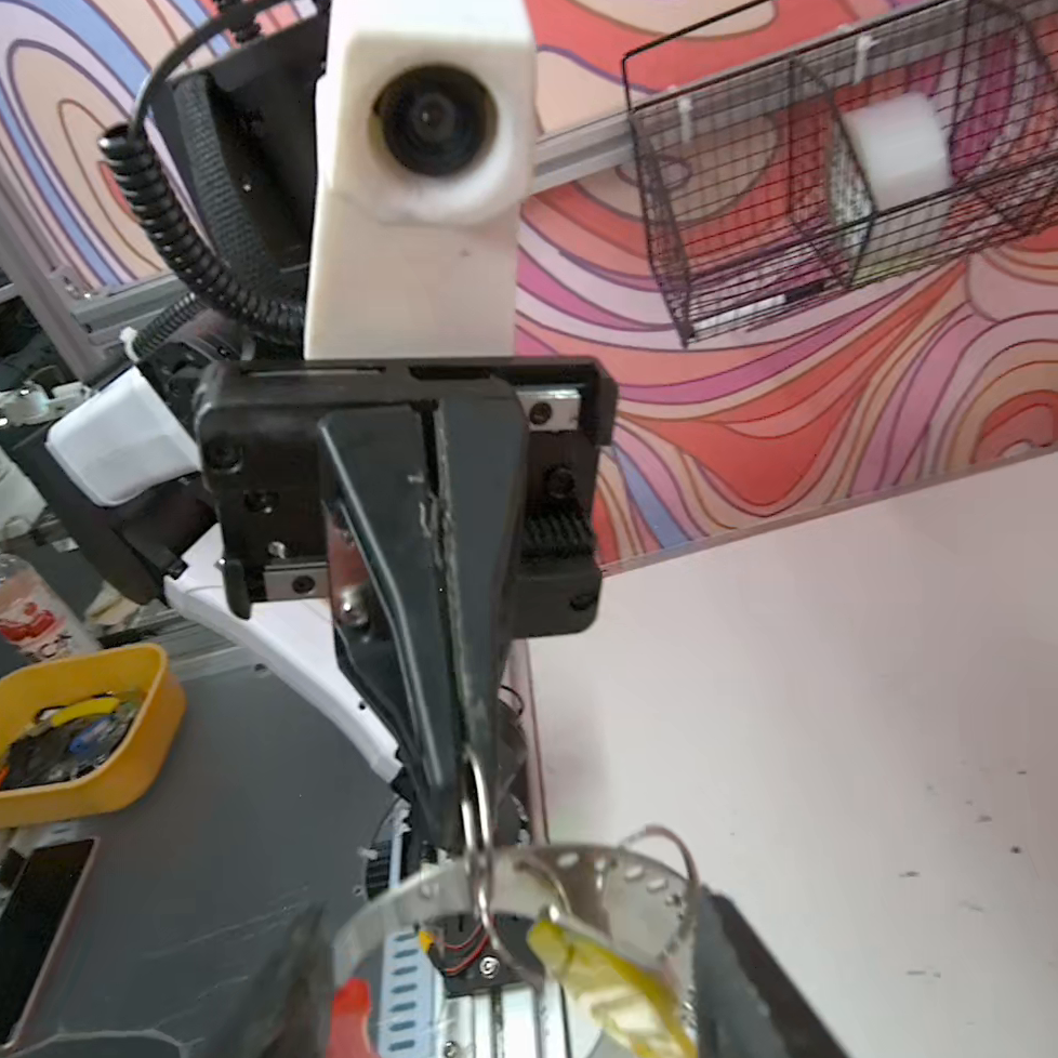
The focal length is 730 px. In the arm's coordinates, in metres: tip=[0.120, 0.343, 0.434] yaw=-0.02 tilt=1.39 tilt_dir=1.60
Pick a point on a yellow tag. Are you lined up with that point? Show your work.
Yellow tag: at (610, 987)
Where the gripper would land if it went straight down: below the picture
Gap right in the picture ≈ 0.011 m
Gap up in the picture ≈ 0.004 m
Picture right, in the arm's axes = (cos(yaw), sin(yaw)) = (cos(-0.02), sin(-0.02)) = (1.000, -0.020)
Picture up, in the arm's axes = (-sin(yaw), cos(yaw)) = (0.020, 1.000)
Move = gap right × picture right + gap up × picture up = 0.011 × (1.000, -0.020) + 0.004 × (0.020, 1.000) = (0.011, 0.004) m
Target = tip + move = (0.120, 0.343) + (0.011, 0.004) = (0.131, 0.347) m
Distance to move = √(0.011² + 0.004²) = 0.012 m
Lined up (within 0.02 m)? 0.012 < 0.02, so yes
